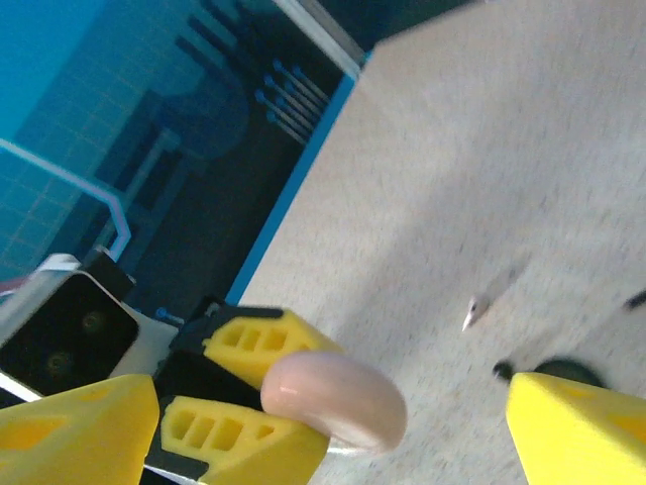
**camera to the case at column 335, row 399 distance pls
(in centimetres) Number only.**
11.8

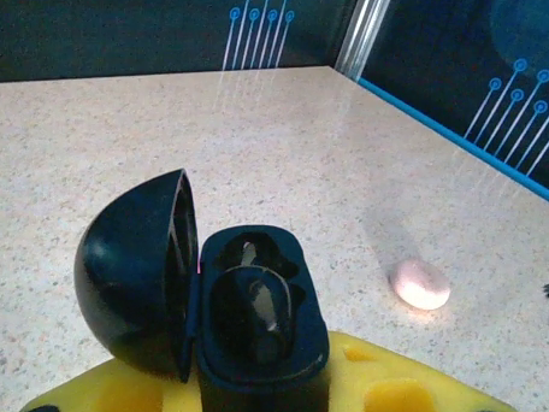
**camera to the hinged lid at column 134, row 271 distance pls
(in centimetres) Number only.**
6.0

